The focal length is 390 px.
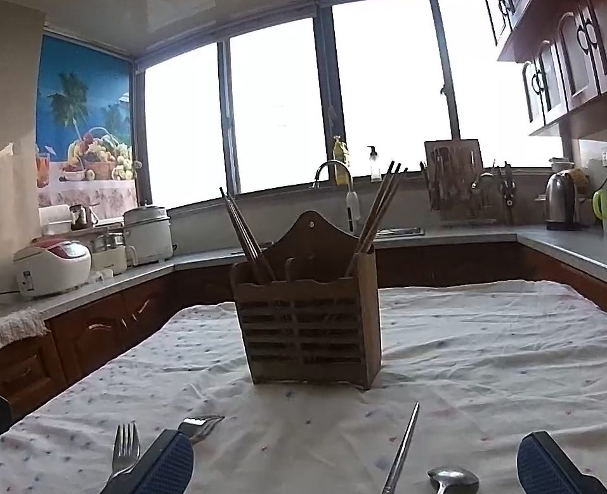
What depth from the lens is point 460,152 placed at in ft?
5.534

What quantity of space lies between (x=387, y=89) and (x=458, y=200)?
0.834 metres

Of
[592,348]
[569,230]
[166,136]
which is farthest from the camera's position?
[166,136]

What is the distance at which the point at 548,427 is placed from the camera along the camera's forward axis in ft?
0.794

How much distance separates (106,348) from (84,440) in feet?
3.418

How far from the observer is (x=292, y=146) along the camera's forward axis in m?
2.277

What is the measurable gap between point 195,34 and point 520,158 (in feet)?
7.185

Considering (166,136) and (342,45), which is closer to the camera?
(342,45)

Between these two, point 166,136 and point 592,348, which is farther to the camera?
point 166,136

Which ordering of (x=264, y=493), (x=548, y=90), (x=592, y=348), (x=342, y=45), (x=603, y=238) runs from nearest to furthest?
(x=264, y=493), (x=592, y=348), (x=603, y=238), (x=548, y=90), (x=342, y=45)

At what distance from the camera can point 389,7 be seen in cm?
201.9

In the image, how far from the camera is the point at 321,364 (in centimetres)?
40.0

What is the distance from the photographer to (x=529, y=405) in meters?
0.280

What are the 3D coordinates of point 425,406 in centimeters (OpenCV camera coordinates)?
(11.0, 14.3, 32.0)

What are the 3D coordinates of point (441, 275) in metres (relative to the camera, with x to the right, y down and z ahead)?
(0.511, 0.097, 1.385)

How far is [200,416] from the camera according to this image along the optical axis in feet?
1.176

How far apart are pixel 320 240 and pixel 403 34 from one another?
2.087m

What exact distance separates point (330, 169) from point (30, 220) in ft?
5.034

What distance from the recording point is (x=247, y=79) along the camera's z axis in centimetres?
231.8

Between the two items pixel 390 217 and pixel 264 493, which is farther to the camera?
pixel 390 217

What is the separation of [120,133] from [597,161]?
277.7 cm

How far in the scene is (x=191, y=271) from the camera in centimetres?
166.3

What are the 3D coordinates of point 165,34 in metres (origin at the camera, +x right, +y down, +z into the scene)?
(-0.976, -1.492, 2.295)
